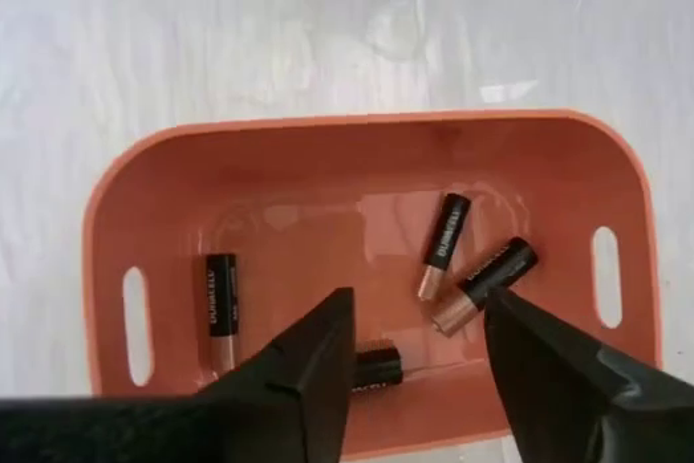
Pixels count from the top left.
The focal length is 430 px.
Tell me how far the end effector's fingertips are from the orange tray at (x=110, y=211). Use a full sentence. -> From the fingertips, the distance to the orange tray at (x=110, y=211) comes to 8.2 centimeters.
